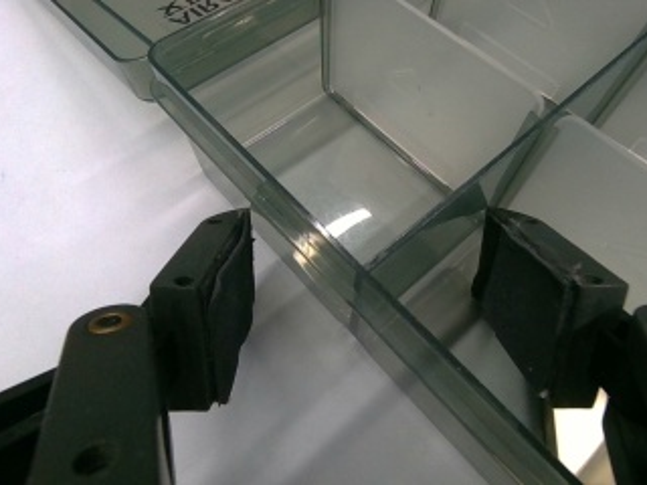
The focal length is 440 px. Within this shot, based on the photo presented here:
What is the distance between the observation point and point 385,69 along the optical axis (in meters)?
0.109

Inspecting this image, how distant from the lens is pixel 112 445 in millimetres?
43

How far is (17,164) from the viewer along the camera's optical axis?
129 millimetres

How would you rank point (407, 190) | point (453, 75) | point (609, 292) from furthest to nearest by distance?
point (407, 190) → point (453, 75) → point (609, 292)

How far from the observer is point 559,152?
83mm

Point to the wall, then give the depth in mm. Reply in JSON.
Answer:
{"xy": [316, 251], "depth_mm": 75}

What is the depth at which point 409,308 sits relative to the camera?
0.346 ft

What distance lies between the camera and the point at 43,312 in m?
0.108

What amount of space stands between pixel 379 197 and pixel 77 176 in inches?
3.37

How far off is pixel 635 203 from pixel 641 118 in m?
0.054

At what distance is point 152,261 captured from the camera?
0.374 feet

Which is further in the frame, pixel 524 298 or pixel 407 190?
pixel 407 190

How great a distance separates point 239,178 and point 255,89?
0.064m

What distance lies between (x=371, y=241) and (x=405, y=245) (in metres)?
0.045

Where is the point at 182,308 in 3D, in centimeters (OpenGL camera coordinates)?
(-2.0, -0.9, -6.2)

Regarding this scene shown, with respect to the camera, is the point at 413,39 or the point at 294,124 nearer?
the point at 413,39

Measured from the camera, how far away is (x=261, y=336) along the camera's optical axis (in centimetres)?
10.5

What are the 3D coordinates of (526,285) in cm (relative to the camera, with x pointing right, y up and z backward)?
(3.4, -0.7, -7.2)
